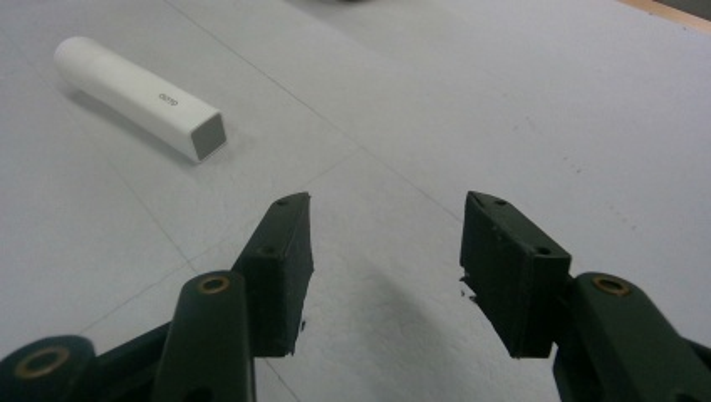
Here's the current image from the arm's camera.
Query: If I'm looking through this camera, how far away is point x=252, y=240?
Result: Maybe 0.077 m.
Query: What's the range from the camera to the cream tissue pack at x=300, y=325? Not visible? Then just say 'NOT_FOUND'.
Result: NOT_FOUND
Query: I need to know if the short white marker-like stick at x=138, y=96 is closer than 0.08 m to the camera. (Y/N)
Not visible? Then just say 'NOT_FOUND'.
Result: N.
